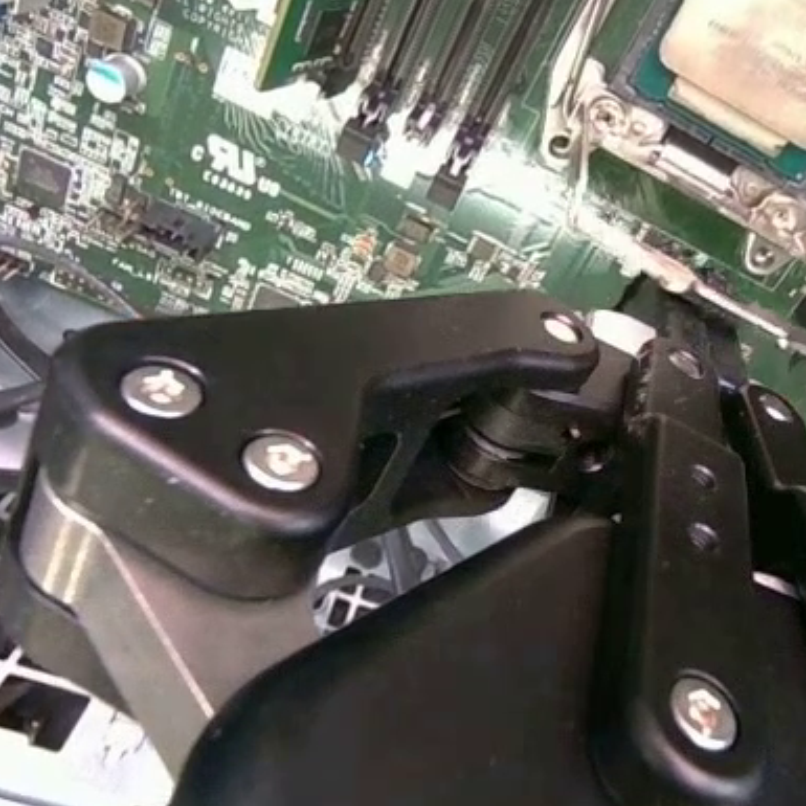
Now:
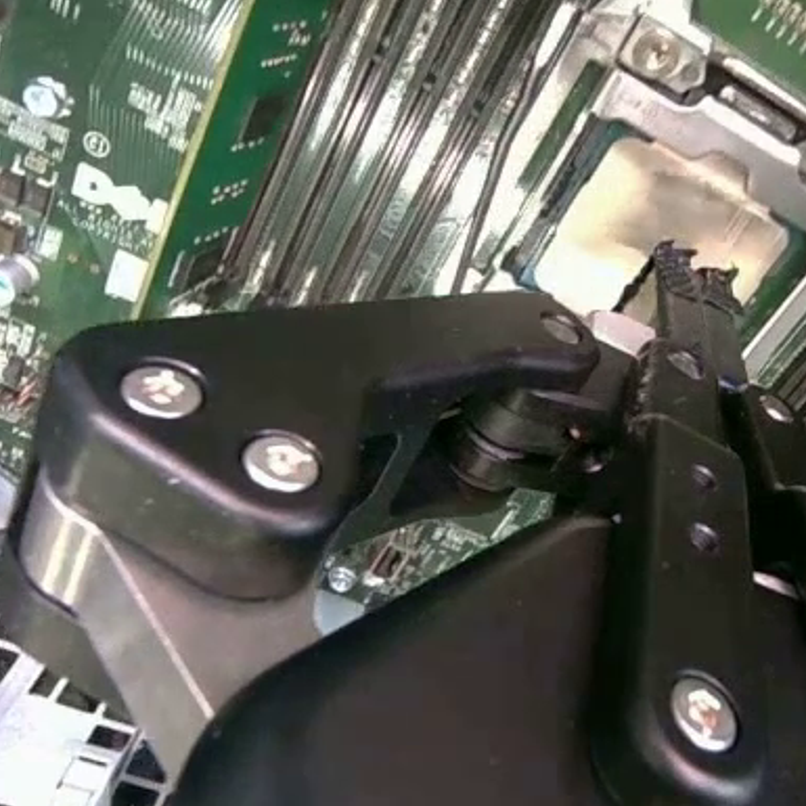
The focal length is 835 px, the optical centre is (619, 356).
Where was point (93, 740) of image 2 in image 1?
hidden
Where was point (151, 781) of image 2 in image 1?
hidden
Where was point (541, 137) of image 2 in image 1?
out of view
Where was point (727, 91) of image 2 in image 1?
out of view
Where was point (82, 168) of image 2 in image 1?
out of view
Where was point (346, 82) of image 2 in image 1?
out of view
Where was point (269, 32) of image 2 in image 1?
out of view
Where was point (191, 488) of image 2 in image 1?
on the gripper
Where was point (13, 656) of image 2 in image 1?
hidden
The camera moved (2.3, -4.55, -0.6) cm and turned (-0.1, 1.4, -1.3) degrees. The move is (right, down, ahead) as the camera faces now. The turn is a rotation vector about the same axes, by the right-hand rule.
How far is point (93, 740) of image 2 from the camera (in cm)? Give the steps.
Same point in image 1: hidden, so can't triangulate
Depth ~ 23.6 cm
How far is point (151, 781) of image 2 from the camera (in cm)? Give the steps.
Same point in image 1: hidden, so can't triangulate
Depth ~ 20.5 cm
